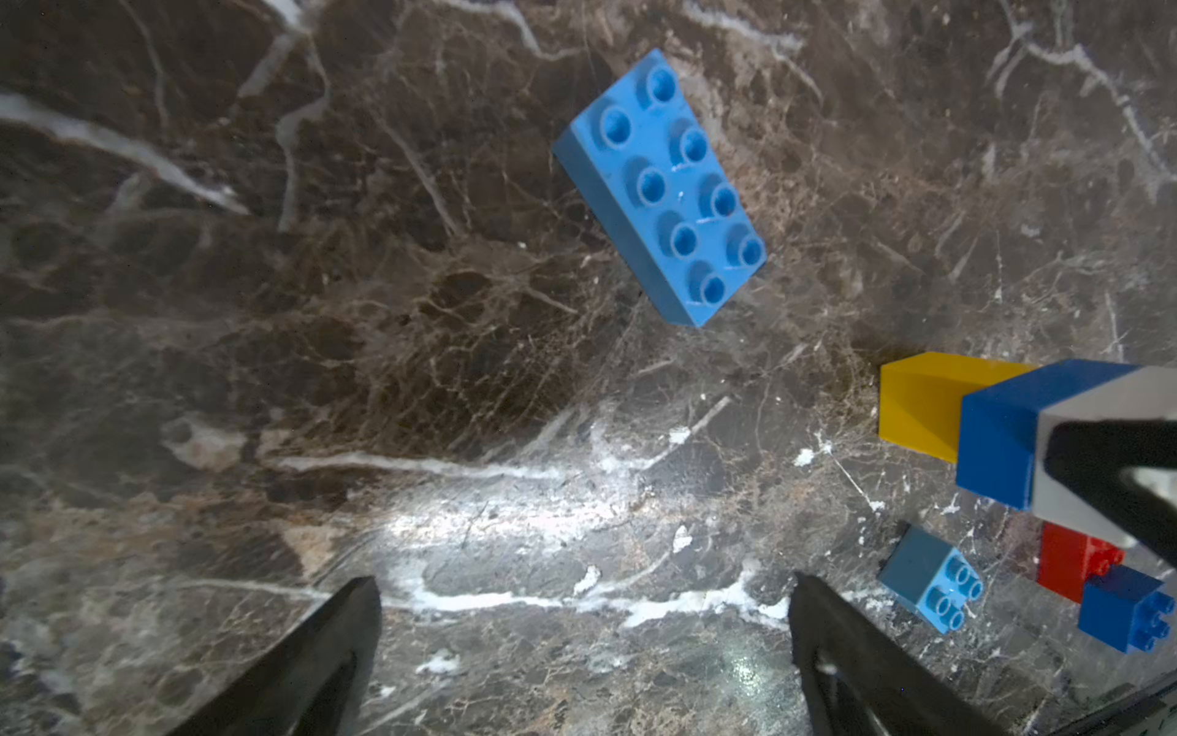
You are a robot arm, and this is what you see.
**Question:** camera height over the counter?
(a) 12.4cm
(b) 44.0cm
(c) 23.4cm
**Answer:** (a) 12.4cm

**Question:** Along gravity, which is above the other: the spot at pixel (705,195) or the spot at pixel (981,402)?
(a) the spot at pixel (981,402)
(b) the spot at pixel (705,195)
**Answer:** (a) the spot at pixel (981,402)

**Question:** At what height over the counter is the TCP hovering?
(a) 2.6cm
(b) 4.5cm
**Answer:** (b) 4.5cm

